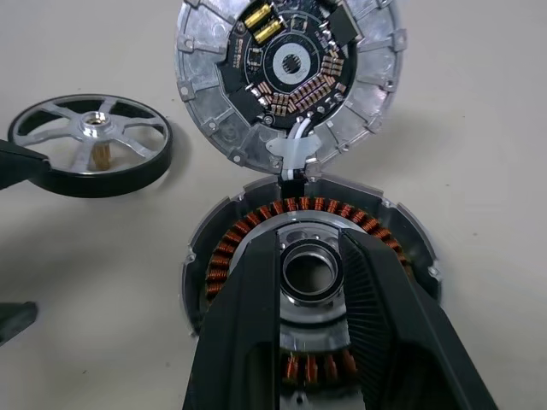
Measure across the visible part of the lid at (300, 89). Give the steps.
Actual size ≈ 9.1 cm
Edges: (179, 89), (396, 89)
Apparent size = 396 − 179 = 217 px
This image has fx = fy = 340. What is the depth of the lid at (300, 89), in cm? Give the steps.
Depth = focal length × actual size / apparent size = 340 × 9.1 / 217 = 14.3 cm
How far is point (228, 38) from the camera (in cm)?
13.3
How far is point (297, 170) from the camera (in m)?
0.154
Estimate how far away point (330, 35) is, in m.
0.140
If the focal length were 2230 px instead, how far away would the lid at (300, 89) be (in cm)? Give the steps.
Depth = focal length × actual size / apparent size = 2230 × 9.1 / 217 = 93.5 cm
